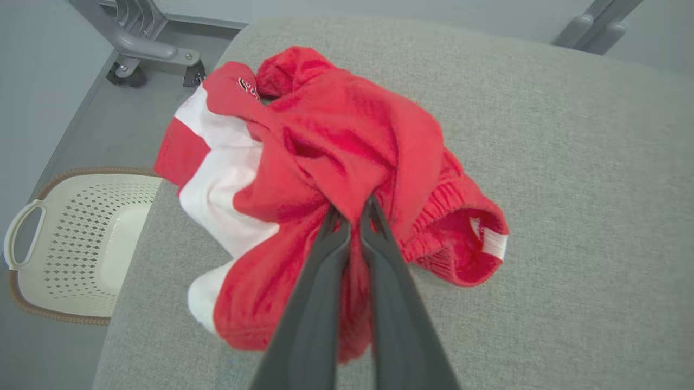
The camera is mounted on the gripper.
**depth of the point at (x=72, y=257)
1. 488 mm 2. 290 mm**
1. 488 mm

**Distance of the point at (x=528, y=169) from the lens?
1. 146 mm 2. 99 mm 3. 313 mm 4. 213 mm**
4. 213 mm

**Looking at this photo, is the point at (x=172, y=231) farther from the camera than the point at (x=127, y=36)?
1. No 2. Yes**
1. No

**Which one is deeper in the image, the point at (x=592, y=79) or the point at (x=601, y=332)?
1. the point at (x=592, y=79) 2. the point at (x=601, y=332)**
1. the point at (x=592, y=79)

